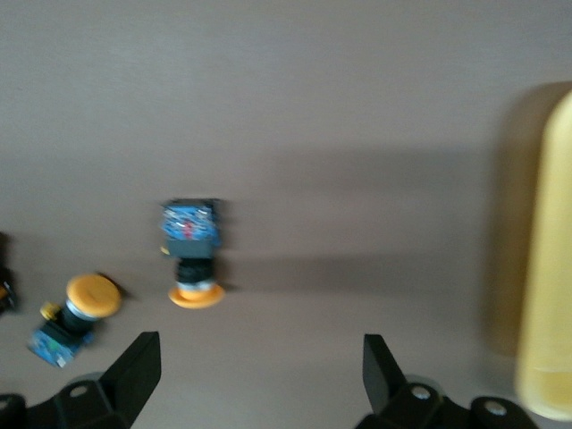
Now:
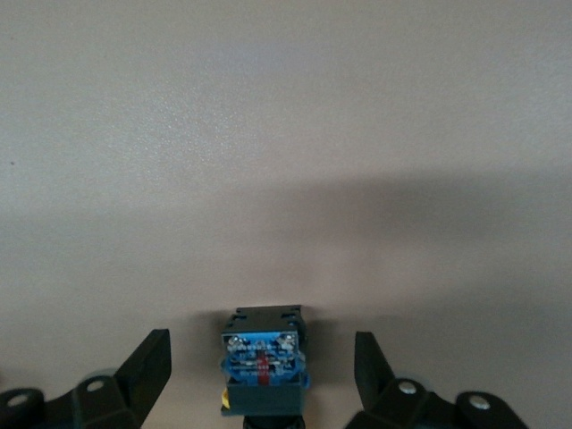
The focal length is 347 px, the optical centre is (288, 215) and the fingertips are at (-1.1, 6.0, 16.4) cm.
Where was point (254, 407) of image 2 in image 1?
[182, 253]
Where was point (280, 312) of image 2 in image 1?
[201, 200]
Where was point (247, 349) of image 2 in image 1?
[177, 218]
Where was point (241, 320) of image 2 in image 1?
[177, 203]
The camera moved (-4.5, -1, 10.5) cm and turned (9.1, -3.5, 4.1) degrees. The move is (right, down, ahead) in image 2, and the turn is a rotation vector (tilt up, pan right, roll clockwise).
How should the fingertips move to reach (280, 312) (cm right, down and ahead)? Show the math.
Same point in image 1: (201, 200)
Lens distortion: small
Corrected for the turn = (201, 200) rotated by (-9.1, 3.5, -4.1) degrees = (224, 261)
Parallax in x = 224 − 280 = -56 px
Pixels from centre = 224 − 288 = -64 px
Depth = (focal length × move right − pixels from centre × move ahead) ÷ parallax = (347 × (-4.5) − (-64) × 10.5) ÷ (-56) = (-1561.5 − (-672)) ÷ (-56) = -889.5 ÷ (-56) = 15.9 cm
Right of the camera = (x − centre x) × depth ÷ focal length = (280 − 288) × 15.9 ÷ 347 = -0.4 cm
Down from the camera = (y − centre y) × depth ÷ focal length = (312 − 215) × 15.9 ÷ 347 = 4.4 cm
From the fingertips = (right, down, depth) − fingertips = (-0.4, 4.4, 15.9) − (-1.1, 6.0, 16.4) = (0.7, -1.6, -0.5) cm
Between the fingers? maybe
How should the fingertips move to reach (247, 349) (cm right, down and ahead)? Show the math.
Same point in image 1: (177, 218)
Lens distortion: small
Corrected for the turn = (177, 218) rotated by (-9.1, 3.5, -4.1) degrees = (201, 280)
Parallax in y = 280 − 349 = -69 px
Pixels from centre = 280 − 215 = 65 px
Depth = (focal length × move down − pixels from centre × move ahead) ÷ parallax = (347 × (-1) − 65 × 10.5) ÷ (-69) = (-347 − 682.5) ÷ (-69) = -1029.5 ÷ (-69) = 14.9 cm
Right of the camera = (x − centre x) × depth ÷ focal length = (247 − 288) × 14.9 ÷ 347 = -1.8 cm
Down from the camera = (y − centre y) × depth ÷ focal length = (349 − 215) × 14.9 ÷ 347 = 5.8 cm
From the fingertips = (right, down, depth) − fingertips = (-1.8, 5.8, 14.9) − (-1.1, 6.0, 16.4) = (-0.7, -0.2, -1.5) cm
Between the fingers? yes
